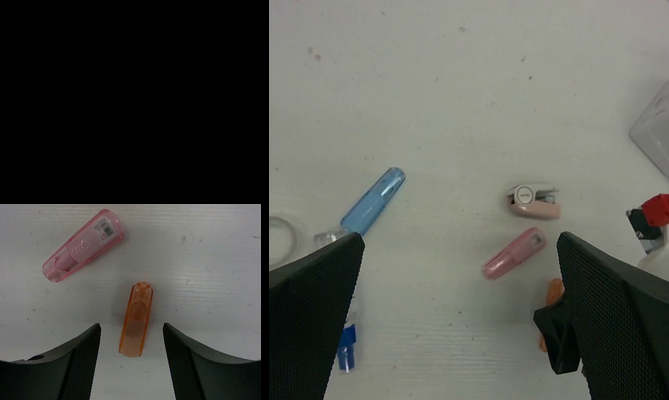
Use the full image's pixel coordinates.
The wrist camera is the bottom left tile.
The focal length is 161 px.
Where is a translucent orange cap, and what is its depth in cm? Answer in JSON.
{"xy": [136, 322], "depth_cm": 16.1}
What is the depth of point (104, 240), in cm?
13.1
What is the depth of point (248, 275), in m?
0.147
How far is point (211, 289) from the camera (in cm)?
15.5
